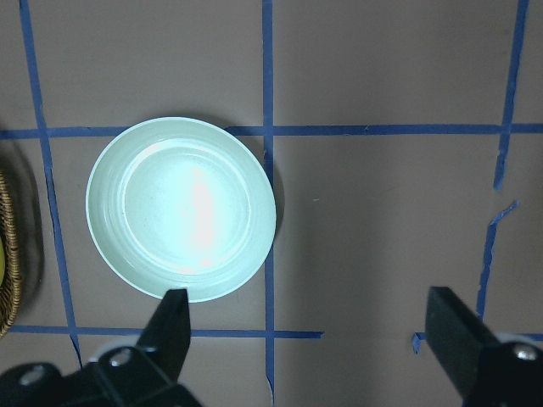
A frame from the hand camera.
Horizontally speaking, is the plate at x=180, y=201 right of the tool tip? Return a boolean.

false

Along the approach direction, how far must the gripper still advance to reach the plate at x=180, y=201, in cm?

around 26.3 centimetres

